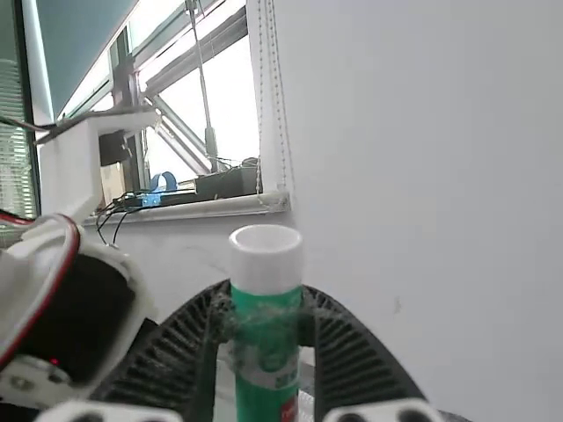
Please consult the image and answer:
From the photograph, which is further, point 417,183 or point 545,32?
point 417,183

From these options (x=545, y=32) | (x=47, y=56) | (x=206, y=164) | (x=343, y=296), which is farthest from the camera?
(x=47, y=56)

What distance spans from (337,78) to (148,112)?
420 millimetres

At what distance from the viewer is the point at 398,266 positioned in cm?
50.5

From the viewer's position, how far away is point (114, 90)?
1.388 m

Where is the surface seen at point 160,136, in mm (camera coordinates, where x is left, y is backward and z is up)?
(413, -1269, 238)

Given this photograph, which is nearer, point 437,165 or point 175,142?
point 437,165

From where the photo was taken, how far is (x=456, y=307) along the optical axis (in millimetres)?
457

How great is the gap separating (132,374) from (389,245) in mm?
456

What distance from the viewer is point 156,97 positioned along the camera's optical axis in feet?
3.994

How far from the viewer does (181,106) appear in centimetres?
115.4

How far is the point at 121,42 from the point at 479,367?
136.2 cm

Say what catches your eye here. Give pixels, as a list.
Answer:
- white cap (266, 251)

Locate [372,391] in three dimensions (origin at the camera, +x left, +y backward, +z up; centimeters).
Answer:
(-1.8, -8.4, -3.8)

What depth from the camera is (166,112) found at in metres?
1.209

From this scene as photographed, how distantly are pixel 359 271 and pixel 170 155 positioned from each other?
875 mm

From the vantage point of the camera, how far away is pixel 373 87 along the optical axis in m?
0.506

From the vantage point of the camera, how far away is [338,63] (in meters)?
0.543
